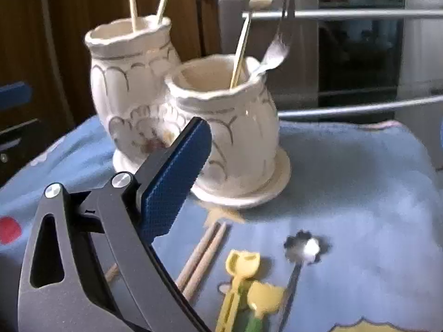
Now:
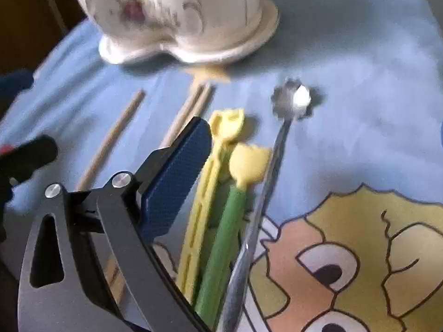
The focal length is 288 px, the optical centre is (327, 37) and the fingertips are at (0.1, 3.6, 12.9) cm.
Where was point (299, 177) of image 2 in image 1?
[309, 312]
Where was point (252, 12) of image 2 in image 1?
[269, 167]
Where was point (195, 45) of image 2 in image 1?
[214, 189]
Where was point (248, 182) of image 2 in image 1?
[264, 313]
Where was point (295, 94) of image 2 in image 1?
[306, 245]
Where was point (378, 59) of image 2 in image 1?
[379, 213]
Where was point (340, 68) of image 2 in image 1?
[345, 220]
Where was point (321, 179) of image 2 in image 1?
[328, 314]
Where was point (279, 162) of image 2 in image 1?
[291, 298]
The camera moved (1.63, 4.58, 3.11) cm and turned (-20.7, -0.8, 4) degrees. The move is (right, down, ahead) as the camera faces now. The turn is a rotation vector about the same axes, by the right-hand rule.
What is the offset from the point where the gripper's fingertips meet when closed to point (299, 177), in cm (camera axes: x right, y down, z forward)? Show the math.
Match in image 1: (309, 312)
Lens distortion: too large to triangulate
Estimated depth ≈ 14.2 cm
Right of the camera ≈ -1.6 cm
Down from the camera ≈ 7.5 cm
Offset = (right, down, depth) − fingertips = (-1.6, 7.5, 14.2) − (0.1, 3.6, 12.9) = (-1.7, 3.9, 1.3) cm
Between the fingers? no
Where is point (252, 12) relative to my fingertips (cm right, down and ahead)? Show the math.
Match in image 1: (269, 167)
Lens distortion: too large to triangulate
Estimated depth ≈ 21.2 cm
Right of the camera ≈ -5.7 cm
Down from the camera ≈ -1.9 cm
Offset = (right, down, depth) − fingertips = (-5.7, -1.9, 21.2) − (0.1, 3.6, 12.9) = (-5.8, -5.5, 8.3) cm
Between the fingers? no
